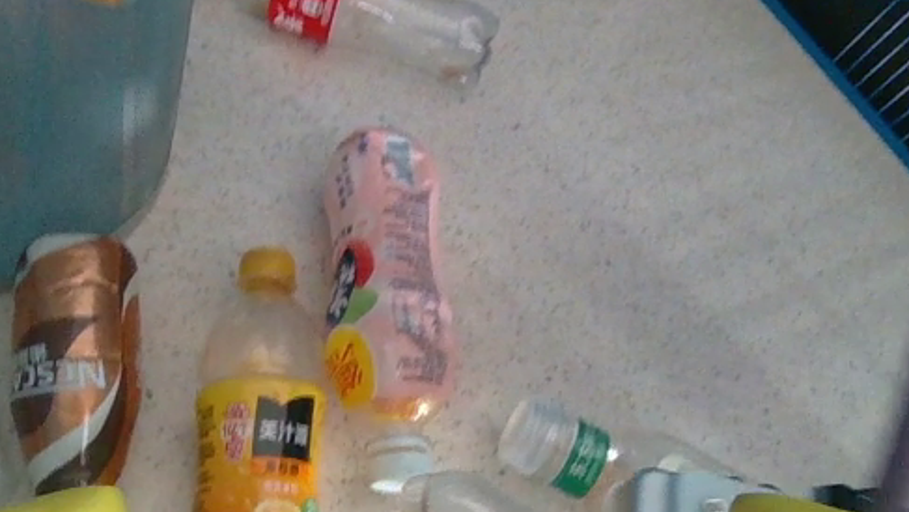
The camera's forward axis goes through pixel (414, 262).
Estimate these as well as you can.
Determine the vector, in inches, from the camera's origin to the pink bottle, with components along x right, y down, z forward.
(-0.4, 1.5, 14.1)
